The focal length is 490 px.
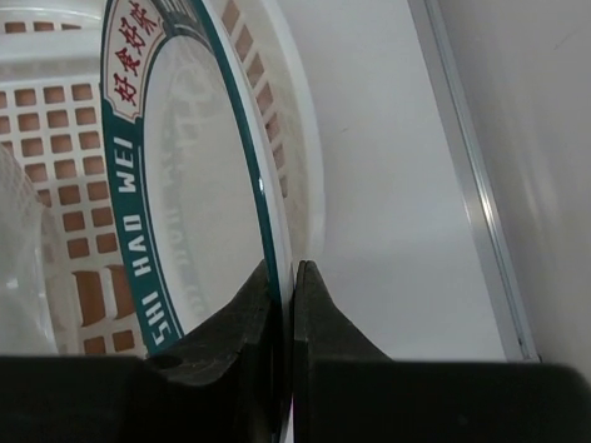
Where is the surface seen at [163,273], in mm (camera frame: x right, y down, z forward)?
(-69, 27, 260)

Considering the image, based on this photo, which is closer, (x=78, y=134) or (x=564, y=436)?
(x=564, y=436)

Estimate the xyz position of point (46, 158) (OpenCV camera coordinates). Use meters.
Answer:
(-0.201, -0.051, 0.399)

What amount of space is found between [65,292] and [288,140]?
0.215 m

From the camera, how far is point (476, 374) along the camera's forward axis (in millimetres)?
33

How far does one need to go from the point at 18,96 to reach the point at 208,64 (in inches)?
12.10

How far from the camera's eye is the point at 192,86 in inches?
7.54

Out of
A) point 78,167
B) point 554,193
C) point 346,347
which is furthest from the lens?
point 554,193

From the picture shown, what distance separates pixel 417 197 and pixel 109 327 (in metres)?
0.307

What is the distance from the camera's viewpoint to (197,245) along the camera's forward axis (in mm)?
233

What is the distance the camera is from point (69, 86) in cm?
41.2

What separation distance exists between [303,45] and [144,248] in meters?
0.307

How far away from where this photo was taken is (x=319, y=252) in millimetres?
288

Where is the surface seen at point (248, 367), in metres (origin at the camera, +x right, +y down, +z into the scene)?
(-0.007, 0.022, 0.075)

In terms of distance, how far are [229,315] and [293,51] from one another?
0.237 meters

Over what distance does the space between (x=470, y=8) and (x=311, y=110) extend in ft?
1.171

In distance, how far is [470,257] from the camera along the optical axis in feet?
1.632

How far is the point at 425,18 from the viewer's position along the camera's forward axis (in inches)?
21.46

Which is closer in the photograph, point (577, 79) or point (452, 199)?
point (577, 79)

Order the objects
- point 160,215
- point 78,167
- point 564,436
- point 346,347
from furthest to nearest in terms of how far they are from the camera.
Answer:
point 78,167 → point 160,215 → point 346,347 → point 564,436

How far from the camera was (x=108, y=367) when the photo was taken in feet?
0.112

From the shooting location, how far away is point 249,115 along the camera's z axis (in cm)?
12.0

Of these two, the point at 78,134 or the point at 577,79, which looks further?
the point at 577,79
